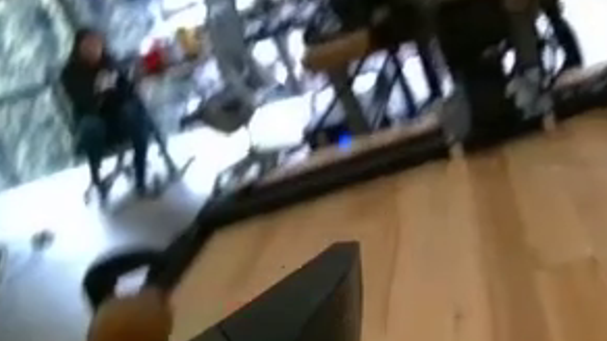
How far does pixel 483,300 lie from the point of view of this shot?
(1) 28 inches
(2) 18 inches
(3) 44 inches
2

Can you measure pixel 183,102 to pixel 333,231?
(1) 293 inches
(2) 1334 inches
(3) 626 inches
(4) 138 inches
4

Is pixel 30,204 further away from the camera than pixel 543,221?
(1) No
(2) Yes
2

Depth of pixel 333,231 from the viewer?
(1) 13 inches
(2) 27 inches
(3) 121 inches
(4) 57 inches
2

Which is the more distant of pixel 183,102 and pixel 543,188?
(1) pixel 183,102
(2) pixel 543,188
1

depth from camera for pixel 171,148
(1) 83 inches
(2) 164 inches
2

